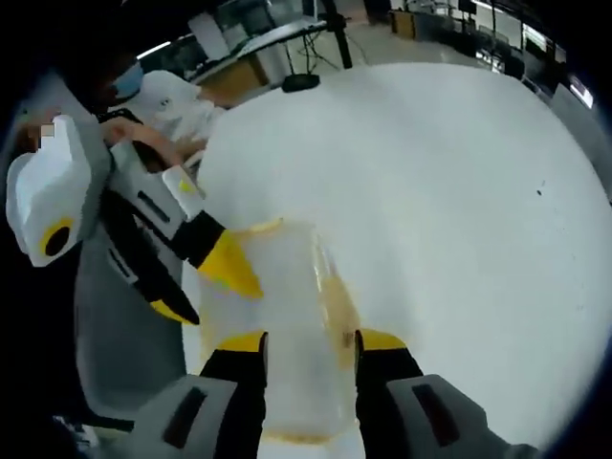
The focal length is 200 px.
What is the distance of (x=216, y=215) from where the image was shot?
29.5 centimetres

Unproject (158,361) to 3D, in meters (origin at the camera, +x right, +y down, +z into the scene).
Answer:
(-0.221, 0.185, 0.192)

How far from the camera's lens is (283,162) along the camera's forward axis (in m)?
0.299

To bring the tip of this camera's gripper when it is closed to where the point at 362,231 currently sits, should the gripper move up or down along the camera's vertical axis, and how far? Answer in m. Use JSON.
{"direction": "up", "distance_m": 0.060}

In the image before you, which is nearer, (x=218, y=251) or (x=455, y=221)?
(x=218, y=251)

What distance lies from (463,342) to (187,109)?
100.1 cm

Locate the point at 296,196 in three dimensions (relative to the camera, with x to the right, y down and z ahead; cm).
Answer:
(-1.5, -5.2, 26.4)

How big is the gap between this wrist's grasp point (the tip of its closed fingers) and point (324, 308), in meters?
0.073

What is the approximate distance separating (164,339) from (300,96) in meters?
0.544

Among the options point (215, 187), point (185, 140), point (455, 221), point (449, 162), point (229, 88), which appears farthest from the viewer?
point (229, 88)

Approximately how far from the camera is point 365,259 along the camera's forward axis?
0.206 meters

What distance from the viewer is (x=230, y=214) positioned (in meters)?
0.287

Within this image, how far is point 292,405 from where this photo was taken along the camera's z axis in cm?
16.1

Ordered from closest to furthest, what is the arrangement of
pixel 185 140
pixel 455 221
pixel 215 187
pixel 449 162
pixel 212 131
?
pixel 455 221 → pixel 449 162 → pixel 215 187 → pixel 212 131 → pixel 185 140

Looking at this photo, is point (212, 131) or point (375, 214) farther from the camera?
point (212, 131)

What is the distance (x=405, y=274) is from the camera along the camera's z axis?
0.187 metres

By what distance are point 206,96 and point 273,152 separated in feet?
2.359

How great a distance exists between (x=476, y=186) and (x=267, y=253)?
0.291 m

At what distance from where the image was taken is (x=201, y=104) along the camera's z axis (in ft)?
2.089

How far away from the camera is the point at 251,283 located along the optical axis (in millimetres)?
133

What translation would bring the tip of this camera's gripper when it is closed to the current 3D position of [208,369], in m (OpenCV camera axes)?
(-0.052, 0.000, -0.065)

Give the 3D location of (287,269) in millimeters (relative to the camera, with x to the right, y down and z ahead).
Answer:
(-24, 38, 227)

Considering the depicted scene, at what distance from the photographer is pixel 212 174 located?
34.7cm

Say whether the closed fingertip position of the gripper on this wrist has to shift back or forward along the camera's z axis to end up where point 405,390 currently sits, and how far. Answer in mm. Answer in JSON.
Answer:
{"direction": "back", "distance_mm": 82}

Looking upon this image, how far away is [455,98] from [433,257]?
0.375 m

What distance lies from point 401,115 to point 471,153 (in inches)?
5.44

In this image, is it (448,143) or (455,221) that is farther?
(448,143)
